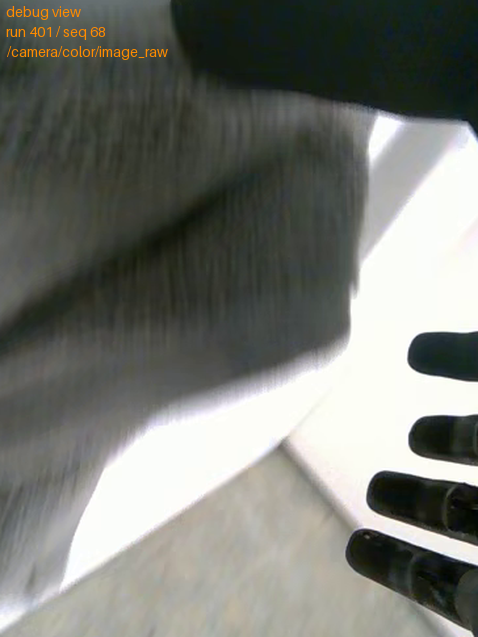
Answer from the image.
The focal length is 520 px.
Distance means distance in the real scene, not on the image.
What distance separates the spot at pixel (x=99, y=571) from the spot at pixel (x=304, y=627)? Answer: About 28 cm.
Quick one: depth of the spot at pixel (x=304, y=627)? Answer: Roughly 67 cm from the viewpoint.
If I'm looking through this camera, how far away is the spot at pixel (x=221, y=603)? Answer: 64 cm or so.
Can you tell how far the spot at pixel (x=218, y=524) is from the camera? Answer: 72 cm from the camera.
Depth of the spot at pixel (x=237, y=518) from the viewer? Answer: Approximately 74 cm.
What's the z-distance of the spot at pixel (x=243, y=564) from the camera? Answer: Around 70 cm.
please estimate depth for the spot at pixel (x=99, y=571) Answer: I'd estimate 61 cm.
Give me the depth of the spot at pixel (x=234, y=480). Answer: It's about 78 cm away.
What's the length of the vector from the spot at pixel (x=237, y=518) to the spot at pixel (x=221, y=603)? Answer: About 12 cm apart.
